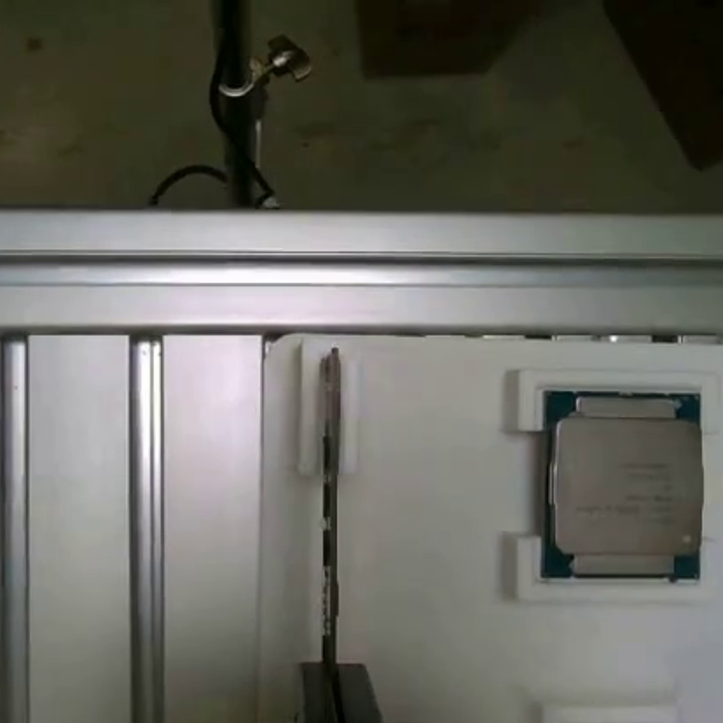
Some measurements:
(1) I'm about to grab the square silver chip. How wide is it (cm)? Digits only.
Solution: 4.2
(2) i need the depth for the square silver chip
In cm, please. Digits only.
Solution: 18.7
